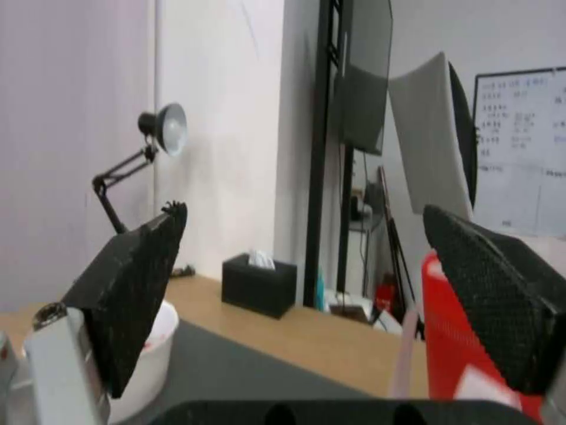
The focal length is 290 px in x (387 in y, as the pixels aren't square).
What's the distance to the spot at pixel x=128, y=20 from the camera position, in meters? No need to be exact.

Roughly 1.2 metres.

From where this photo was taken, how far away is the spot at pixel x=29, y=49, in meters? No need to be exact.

Roughly 1.0 metres.

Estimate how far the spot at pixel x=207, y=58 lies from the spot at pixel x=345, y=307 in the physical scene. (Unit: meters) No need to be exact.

Roughly 0.9 metres.

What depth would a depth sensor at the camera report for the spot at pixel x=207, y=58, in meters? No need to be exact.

Roughly 1.0 metres.

